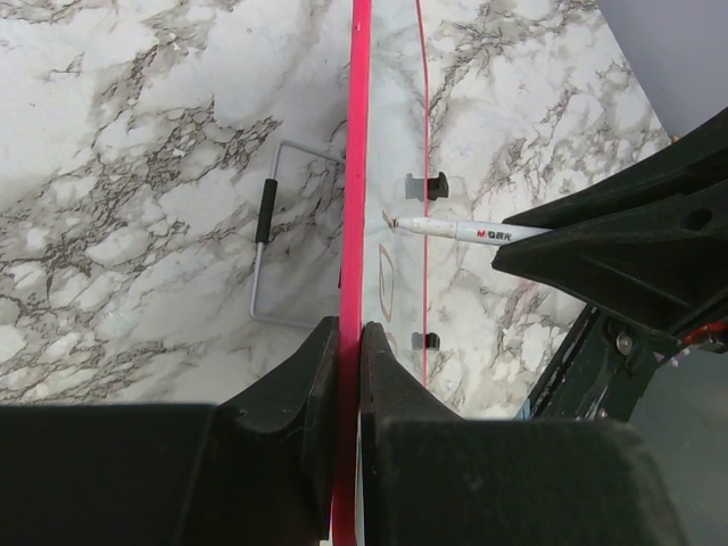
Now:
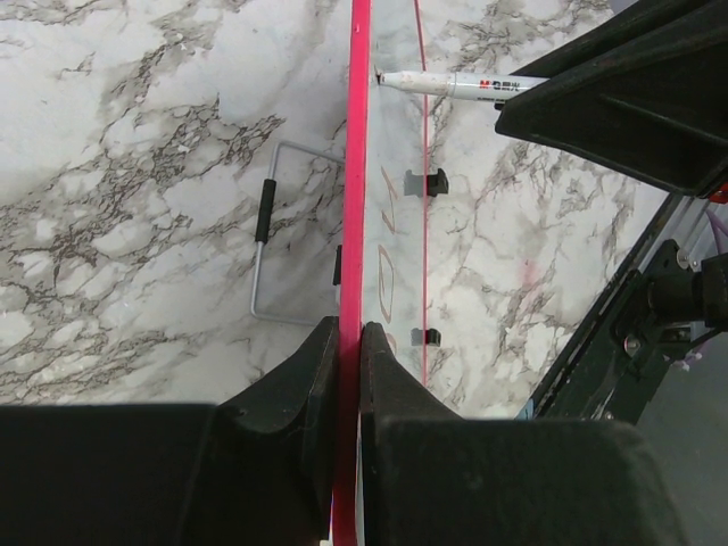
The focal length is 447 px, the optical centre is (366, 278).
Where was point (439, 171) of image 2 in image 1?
[440, 174]
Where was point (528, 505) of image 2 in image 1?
on the gripper
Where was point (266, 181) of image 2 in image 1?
[267, 181]
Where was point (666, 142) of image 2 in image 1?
moved
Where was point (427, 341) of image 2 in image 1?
[427, 346]
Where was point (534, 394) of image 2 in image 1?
[531, 393]
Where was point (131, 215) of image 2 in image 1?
[126, 222]
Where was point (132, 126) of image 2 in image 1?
[125, 130]
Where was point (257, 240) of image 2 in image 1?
[258, 242]
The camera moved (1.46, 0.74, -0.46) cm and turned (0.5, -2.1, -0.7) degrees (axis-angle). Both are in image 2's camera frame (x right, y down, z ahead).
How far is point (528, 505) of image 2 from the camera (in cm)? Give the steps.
Same point in image 1: it moves with the camera, so can't triangulate
Depth ≈ 3.0 cm
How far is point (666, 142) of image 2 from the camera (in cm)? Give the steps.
Same point in image 1: it moved, so can't triangulate
Depth ≈ 16.4 cm
